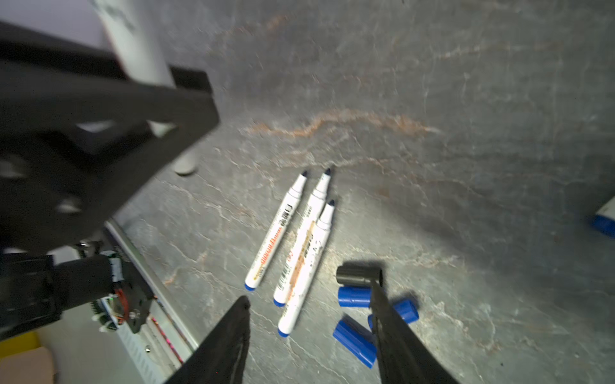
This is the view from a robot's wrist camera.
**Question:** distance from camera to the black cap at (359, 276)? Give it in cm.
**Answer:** 16.5 cm

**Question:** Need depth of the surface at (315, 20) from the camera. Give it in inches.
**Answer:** 7.8 in

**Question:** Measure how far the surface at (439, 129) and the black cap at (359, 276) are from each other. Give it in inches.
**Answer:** 4.5 in

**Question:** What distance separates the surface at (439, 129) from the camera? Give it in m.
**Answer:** 0.151 m

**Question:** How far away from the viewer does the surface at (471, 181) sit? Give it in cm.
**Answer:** 14.2 cm

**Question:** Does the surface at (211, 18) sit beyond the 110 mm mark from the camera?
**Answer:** yes

